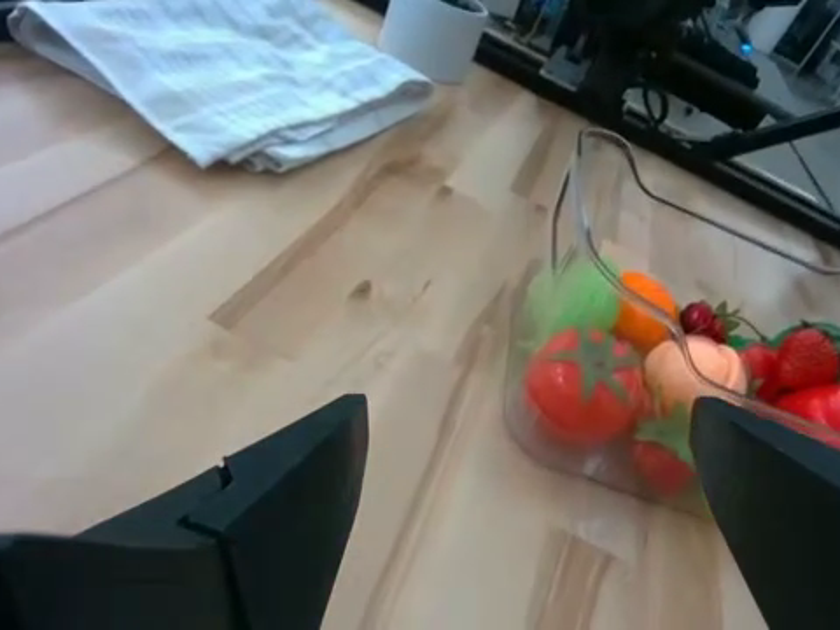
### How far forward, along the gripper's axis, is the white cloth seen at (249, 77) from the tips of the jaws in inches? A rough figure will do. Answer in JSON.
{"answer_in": 11}

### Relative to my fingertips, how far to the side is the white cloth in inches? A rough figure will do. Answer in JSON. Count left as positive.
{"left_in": 6}

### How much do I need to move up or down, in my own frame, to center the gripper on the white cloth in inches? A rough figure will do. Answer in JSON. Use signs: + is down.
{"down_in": -3}

